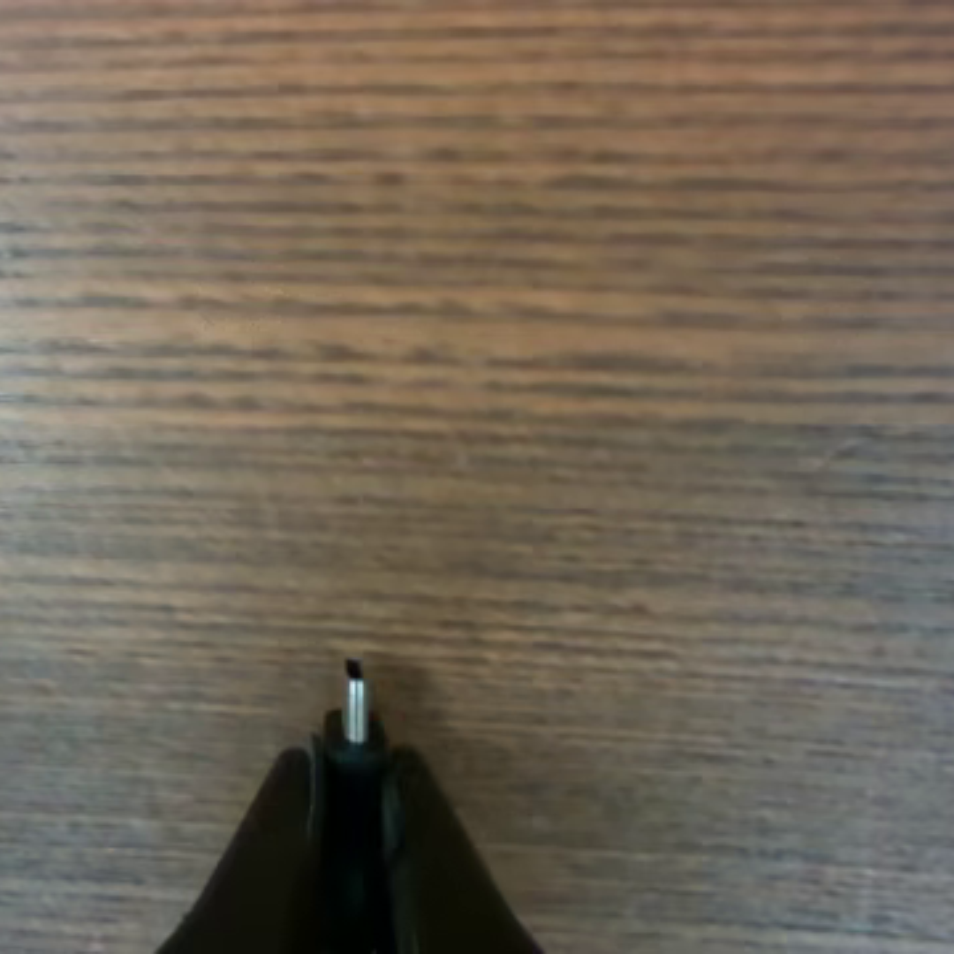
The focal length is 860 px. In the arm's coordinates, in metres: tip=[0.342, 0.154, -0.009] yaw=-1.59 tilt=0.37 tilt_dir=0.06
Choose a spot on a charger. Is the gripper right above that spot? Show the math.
Charger: at (351, 714)
Spot straight below the gripper: (354, 772)
Offset right in the image ≈ 0.000 m
Offset up in the image ≈ 0.009 m
Image right, in the arm's axes = (cos(yaw), sin(yaw)) = (cos(-1.59), sin(-1.59)) = (-0.019, -1.000)
Image up, in the arm's axes = (-sin(yaw), cos(yaw)) = (1.000, -0.019)
Move = offset right × image right + offset up × image up = 0.000 × (-0.019, -1.000) + 0.009 × (1.000, -0.019) = (0.009, 0.000) m
Target = tip + move = (0.342, 0.154) + (0.009, 0.000) = (0.351, 0.154) m
Length of the move = √(0.009² + 0.000²) = 0.009 m
Lined up (within 0.02 m)? 0.009 < 0.02, so yes
